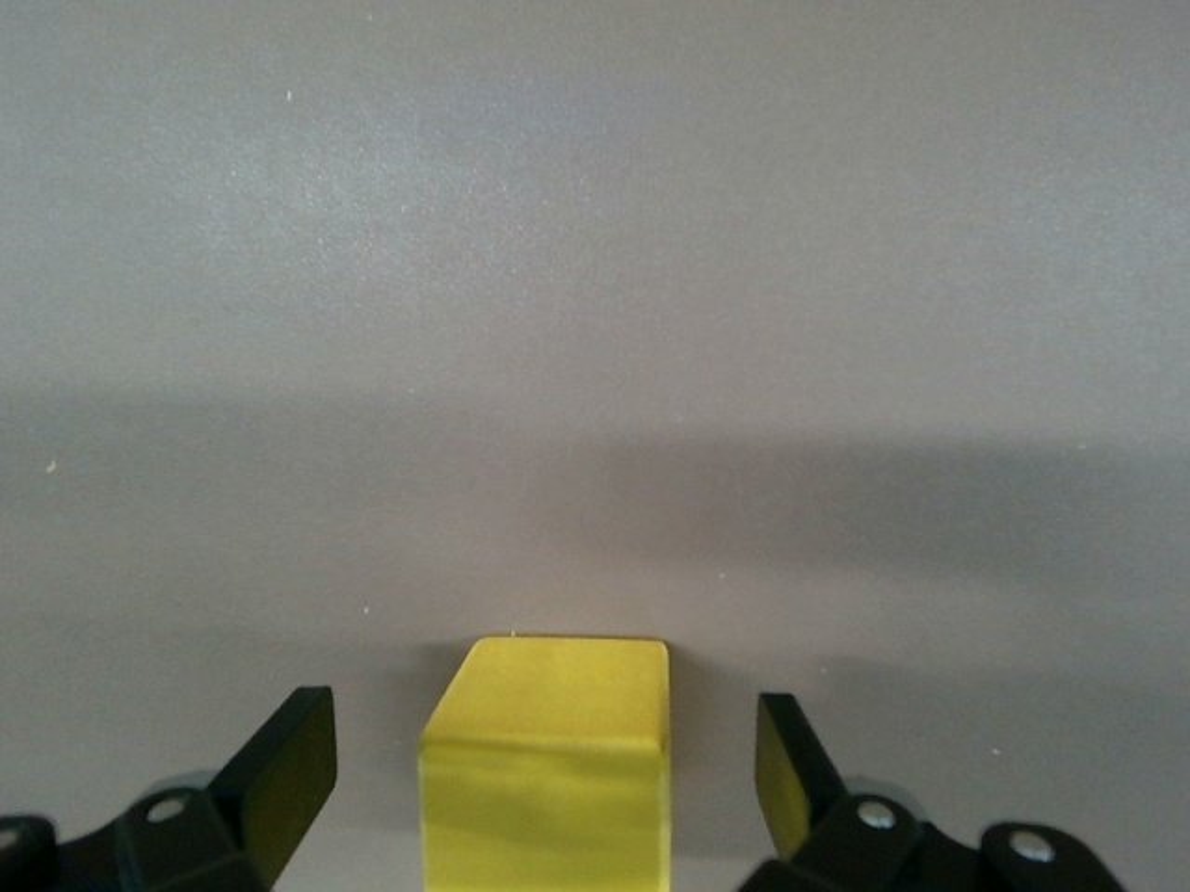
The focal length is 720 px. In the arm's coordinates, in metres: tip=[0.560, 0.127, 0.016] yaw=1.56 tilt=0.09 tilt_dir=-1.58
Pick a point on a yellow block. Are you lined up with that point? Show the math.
Yellow block: at (543, 766)
Going straight down, the gripper lands at: (552, 710)
Error right in the picture ≈ 0.002 m
Error up in the picture ≈ 0.002 m
Picture right, in the arm's axes = (cos(yaw), sin(yaw)) = (cos(1.56), sin(1.56)) = (0.011, 1.000)
Picture up, in the arm's axes = (-sin(yaw), cos(yaw)) = (-1.000, 0.011)
Move = error right × picture right + error up × picture up = 0.002 × (0.011, 1.000) + 0.002 × (-1.000, 0.011) = (-0.002, 0.002) m
New position = tip + move = (0.560, 0.127) + (-0.002, 0.002) = (0.558, 0.129) m
Length of the move = √((-0.002)² + 0.002²) = 0.003 m
Lined up (within 0.02 m)? 0.003 < 0.02, so yes
